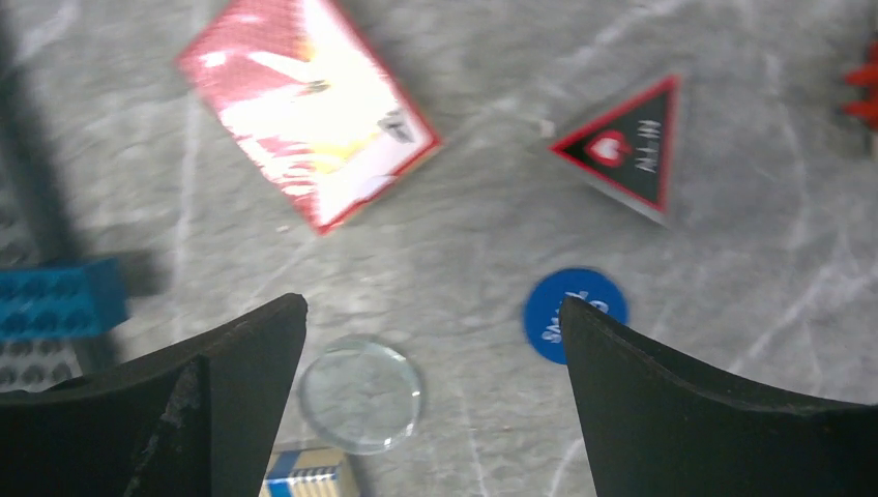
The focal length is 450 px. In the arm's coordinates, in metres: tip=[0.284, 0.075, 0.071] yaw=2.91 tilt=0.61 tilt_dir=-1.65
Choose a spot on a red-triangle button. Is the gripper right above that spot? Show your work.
Red-triangle button: at (624, 146)
Going straight down, the gripper lands at: (450, 250)
Offset right in the image ≈ 0.073 m
Offset up in the image ≈ 0.048 m
Image right, in the arm's axes = (cos(yaw), sin(yaw)) = (cos(2.91), sin(2.91)) = (-0.973, 0.230)
Image up, in the arm's axes = (-sin(yaw), cos(yaw)) = (-0.230, -0.973)
Move = offset right * image right + offset up * image up = 0.073 * (-0.973, 0.230) + 0.048 * (-0.230, -0.973) = (-0.082, -0.030) m
Goal = tip + move = (0.284, 0.075) + (-0.082, -0.030) = (0.202, 0.045) m
Distance to move = sqrt((-0.082)^2 + (-0.030)^2) = 0.087 m
Lined up (within 0.02 m)? 0.087 >= 0.02, so no
